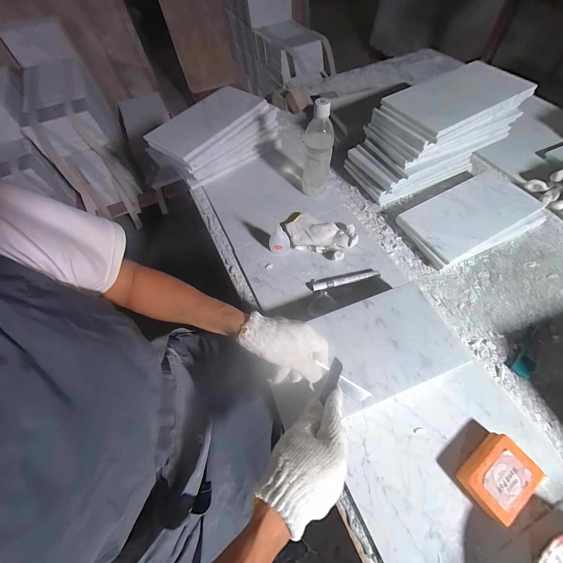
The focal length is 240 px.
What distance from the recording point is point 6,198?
0.672ft

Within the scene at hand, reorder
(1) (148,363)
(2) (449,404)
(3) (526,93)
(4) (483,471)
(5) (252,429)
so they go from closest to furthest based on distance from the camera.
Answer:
(1) (148,363), (4) (483,471), (2) (449,404), (5) (252,429), (3) (526,93)

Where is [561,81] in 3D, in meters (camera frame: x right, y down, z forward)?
(1.584, -1.133, 1.349)

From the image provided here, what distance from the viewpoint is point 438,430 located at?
0.379m

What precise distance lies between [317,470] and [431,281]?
43.6cm

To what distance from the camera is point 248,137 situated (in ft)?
2.171

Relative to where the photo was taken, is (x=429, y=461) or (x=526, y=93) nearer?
(x=429, y=461)

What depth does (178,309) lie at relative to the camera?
0.347 meters

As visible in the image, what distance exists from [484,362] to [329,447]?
36.2cm

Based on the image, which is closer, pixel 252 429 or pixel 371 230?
pixel 252 429

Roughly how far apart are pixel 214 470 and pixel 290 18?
2504 millimetres

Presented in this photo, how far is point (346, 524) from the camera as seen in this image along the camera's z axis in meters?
0.345

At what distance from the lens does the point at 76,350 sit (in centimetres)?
18.5

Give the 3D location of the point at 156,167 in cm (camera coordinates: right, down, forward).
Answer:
(-85.7, -78.4, 163.5)

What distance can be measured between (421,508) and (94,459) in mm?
419

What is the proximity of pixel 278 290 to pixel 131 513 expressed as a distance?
0.368 metres

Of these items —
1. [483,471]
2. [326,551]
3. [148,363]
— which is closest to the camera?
[148,363]

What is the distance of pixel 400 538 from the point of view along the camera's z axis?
0.322 metres

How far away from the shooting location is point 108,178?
140.6 centimetres

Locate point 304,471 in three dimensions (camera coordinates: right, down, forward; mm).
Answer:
(23, 192, 241)

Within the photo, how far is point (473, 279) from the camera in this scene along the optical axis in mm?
514

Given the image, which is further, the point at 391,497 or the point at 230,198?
the point at 230,198

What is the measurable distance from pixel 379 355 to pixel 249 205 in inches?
18.57
